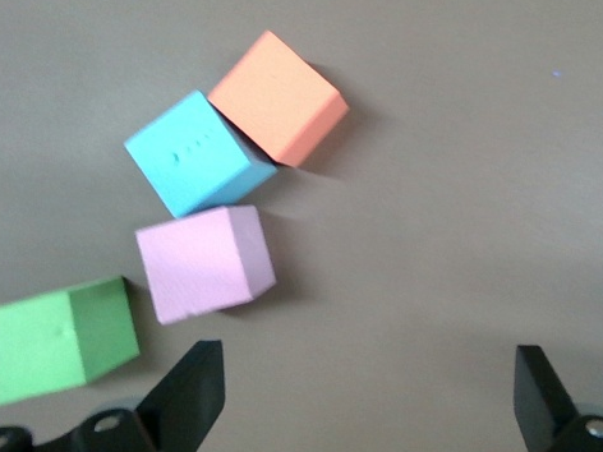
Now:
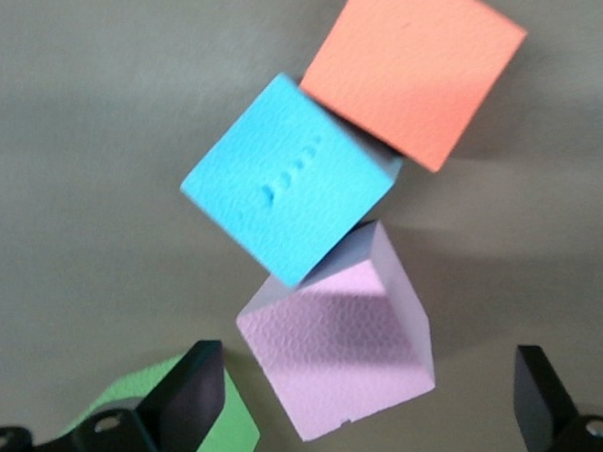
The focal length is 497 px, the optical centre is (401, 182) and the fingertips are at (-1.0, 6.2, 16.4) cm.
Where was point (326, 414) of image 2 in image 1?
[177, 304]
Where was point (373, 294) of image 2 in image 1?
[224, 229]
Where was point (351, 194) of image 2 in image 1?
[225, 166]
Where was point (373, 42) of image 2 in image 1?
[253, 82]
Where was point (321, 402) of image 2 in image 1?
[177, 296]
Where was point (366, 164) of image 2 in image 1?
[237, 150]
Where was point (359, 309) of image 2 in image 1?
[214, 238]
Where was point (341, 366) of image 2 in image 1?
[196, 276]
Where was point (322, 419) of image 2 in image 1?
[175, 309]
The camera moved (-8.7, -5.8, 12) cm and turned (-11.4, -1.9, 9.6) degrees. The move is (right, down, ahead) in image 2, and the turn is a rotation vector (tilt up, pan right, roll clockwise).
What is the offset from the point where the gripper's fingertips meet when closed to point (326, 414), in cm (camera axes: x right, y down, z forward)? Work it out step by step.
In image 1: (177, 304)
Lens distortion: small
Corrected for the turn = (177, 304) rotated by (11.4, 1.9, -9.6) degrees = (218, 235)
Disparity in y = 235 - 414 = -179 px
Pixels from centre = 235 - 182 = 53 px
Depth = (focal length * move down - pixels from centre * move ahead) / disparity = (497 * (-5.8) - 53 * 12) / (-179) = (-2882.6 - 636) / (-179) = -3518.6 / (-179) = 19.7 cm
Right of the camera = (x - centre x) * depth / focal length = (326 - 401) * 19.7 / 497 = -3.0 cm
Down from the camera = (y - centre y) * depth / focal length = (414 - 182) * 19.7 / 497 = 9.2 cm
Offset = (right, down, depth) - fingertips = (-3.0, 9.2, 19.7) - (-1.0, 6.2, 16.4) = (-2.0, 3.0, 3.3) cm
Between the fingers? no
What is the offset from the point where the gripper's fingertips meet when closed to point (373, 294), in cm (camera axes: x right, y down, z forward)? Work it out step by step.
In image 1: (224, 229)
Lens distortion: small
Corrected for the turn = (224, 229) rotated by (11.4, 1.9, -9.6) degrees = (245, 157)
Disparity in y = 157 - 294 = -137 px
Pixels from centre = 157 - 182 = -25 px
Depth = (focal length * move down - pixels from centre * move ahead) / disparity = (497 * (-5.8) - (-25) * 12) / (-137) = (-2882.6 - (-300)) / (-137) = -2582.6 / (-137) = 18.9 cm
Right of the camera = (x - centre x) * depth / focal length = (373 - 401) * 18.9 / 497 = -1.1 cm
Down from the camera = (y - centre y) * depth / focal length = (294 - 182) * 18.9 / 497 = 4.3 cm
Offset = (right, down, depth) - fingertips = (-1.1, 4.3, 18.9) - (-1.0, 6.2, 16.4) = (-0.1, -1.9, 2.5) cm
Between the fingers? no
